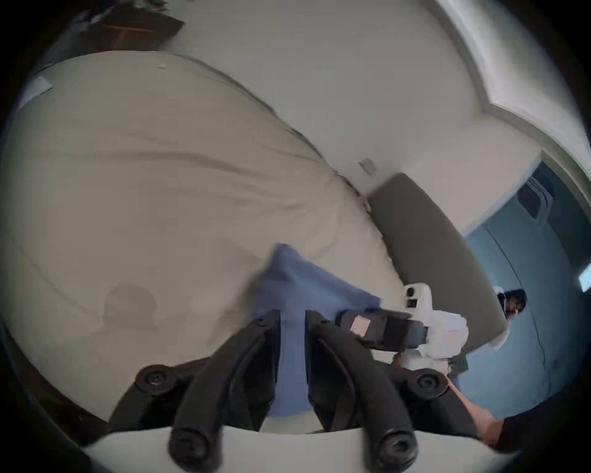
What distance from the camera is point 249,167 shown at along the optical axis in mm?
359

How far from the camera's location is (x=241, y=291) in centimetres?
18.9

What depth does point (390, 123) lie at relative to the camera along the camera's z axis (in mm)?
1107

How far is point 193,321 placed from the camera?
5.16 inches

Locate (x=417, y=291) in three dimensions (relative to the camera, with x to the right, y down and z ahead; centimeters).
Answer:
(22.5, 10.0, 26.3)

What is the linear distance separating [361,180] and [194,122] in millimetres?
1501

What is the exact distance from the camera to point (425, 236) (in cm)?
95.9

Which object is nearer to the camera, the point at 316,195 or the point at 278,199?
the point at 278,199

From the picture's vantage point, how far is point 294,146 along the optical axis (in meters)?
0.803

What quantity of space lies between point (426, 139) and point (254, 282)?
1823 millimetres

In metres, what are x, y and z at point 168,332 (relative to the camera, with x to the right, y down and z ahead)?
(-0.107, 0.080, 0.108)

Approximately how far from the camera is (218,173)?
0.885 feet

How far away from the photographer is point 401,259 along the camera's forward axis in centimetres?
103.2

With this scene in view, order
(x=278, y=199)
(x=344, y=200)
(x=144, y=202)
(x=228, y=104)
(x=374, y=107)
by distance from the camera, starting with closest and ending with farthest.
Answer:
(x=144, y=202), (x=278, y=199), (x=228, y=104), (x=344, y=200), (x=374, y=107)

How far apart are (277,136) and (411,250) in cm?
105.5

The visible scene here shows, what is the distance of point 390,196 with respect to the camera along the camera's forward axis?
4.490ft

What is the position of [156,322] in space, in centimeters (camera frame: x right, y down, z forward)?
(-11.7, 7.1, 10.5)

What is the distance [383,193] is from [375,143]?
1.498 ft

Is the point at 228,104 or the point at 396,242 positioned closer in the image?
the point at 228,104

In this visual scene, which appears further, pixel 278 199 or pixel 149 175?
pixel 278 199

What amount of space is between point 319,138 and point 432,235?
1097 mm

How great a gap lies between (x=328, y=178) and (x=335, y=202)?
0.279 metres

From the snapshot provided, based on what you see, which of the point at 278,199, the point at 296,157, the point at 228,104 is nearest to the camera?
the point at 278,199
